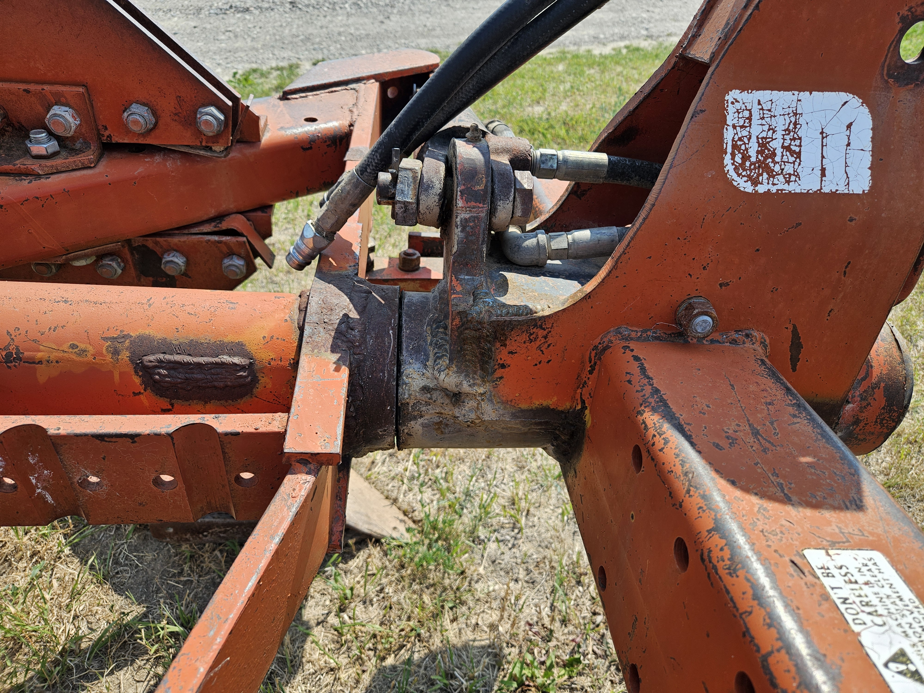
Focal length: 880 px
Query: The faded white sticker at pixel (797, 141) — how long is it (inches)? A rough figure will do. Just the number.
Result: 5
